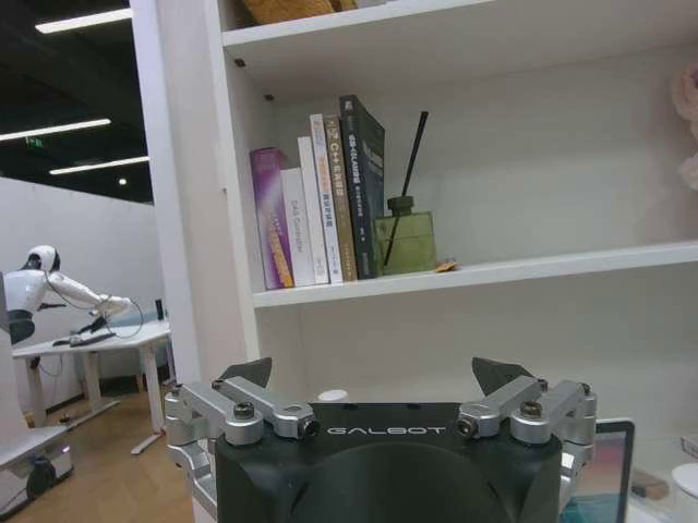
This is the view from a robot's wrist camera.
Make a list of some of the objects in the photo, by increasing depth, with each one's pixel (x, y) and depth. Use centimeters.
1. tablet: [601, 495]; 41.4 cm
2. brown book: [336, 158]; 60.0 cm
3. white book: [322, 163]; 60.3 cm
4. white book: [305, 149]; 60.4 cm
5. white book: [303, 275]; 61.7 cm
6. purple book: [266, 163]; 61.7 cm
7. black book: [363, 138]; 62.7 cm
8. green glass diffuser bottle: [405, 240]; 65.8 cm
9. white desk: [25, 447]; 232.6 cm
10. white humanoid robot: [26, 288]; 250.1 cm
11. white desk: [152, 332]; 323.0 cm

